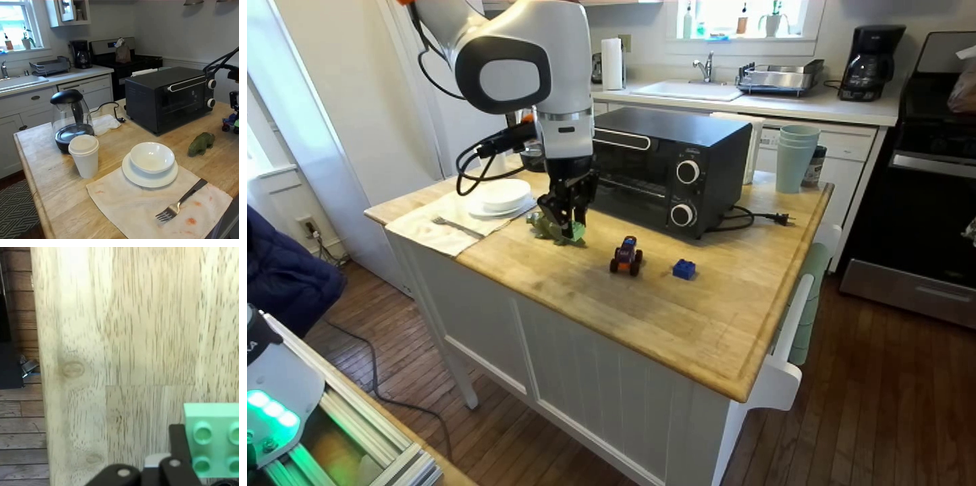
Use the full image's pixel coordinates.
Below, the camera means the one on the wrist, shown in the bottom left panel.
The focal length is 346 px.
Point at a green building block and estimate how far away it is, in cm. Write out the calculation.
Location: (222, 441)
Endpoints: (219, 402), (219, 477)
Size in the image = 477 - 402 = 75 px
True size ≈ 3.6 cm
Depth = focal length × true size / size in the image = 346 × 3.6 / 75 = 16.6 cm
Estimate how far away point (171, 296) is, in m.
0.23
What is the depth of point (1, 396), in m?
1.17
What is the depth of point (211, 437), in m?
0.16
